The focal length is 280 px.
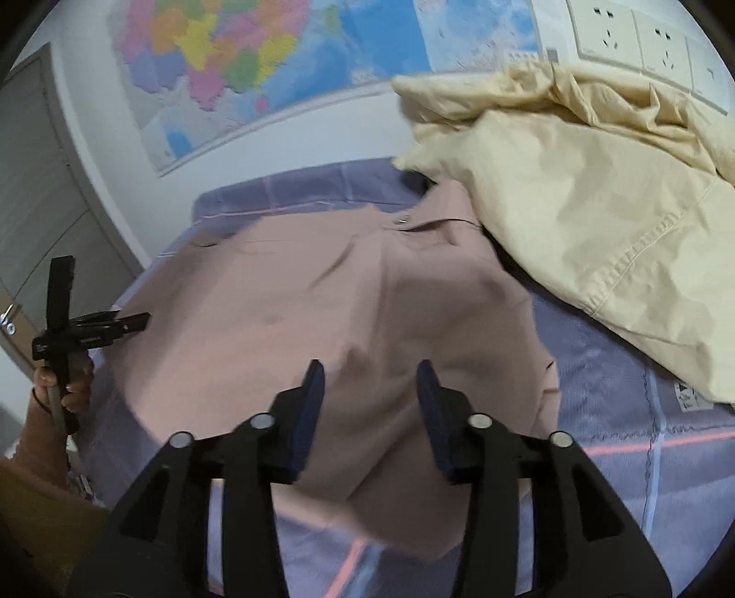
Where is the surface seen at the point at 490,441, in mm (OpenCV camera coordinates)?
(33, 37, 65)

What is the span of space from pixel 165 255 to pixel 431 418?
62.2 centimetres

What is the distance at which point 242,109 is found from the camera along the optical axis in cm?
36.8

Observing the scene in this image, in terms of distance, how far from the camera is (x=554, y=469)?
0.173 ft

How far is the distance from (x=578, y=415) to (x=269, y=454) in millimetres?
163

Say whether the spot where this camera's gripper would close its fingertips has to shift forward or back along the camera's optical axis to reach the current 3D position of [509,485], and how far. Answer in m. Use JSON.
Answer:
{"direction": "back", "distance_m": 0.079}

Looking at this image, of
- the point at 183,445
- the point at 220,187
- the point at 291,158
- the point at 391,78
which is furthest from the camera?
the point at 220,187

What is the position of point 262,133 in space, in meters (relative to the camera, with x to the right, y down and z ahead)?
(-0.182, -0.289, 0.397)

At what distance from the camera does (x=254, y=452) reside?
62 millimetres

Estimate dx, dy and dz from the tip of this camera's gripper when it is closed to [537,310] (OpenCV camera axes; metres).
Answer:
(0.124, -0.031, 0.056)

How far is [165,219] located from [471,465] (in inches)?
42.32

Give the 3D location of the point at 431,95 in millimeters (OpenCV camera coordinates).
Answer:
(58, -193, 209)

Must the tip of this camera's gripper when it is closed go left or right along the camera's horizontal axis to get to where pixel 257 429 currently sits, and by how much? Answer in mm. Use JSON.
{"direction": "left", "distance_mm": 32}

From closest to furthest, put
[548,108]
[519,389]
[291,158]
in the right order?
[519,389] < [548,108] < [291,158]

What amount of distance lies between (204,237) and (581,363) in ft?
1.535

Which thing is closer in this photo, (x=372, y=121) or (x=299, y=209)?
(x=372, y=121)

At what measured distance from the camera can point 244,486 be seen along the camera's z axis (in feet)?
0.165

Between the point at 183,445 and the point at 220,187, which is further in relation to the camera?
the point at 220,187

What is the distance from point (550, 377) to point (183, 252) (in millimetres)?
450

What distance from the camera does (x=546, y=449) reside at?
61mm

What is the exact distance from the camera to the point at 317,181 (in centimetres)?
41.4

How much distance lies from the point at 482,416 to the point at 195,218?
2.470 feet

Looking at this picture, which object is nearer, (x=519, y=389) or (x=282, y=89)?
(x=519, y=389)

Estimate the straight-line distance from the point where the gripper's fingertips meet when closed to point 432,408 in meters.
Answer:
0.046

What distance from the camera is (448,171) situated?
8.38 inches

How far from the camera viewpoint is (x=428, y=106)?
0.743 ft

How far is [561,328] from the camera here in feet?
0.554
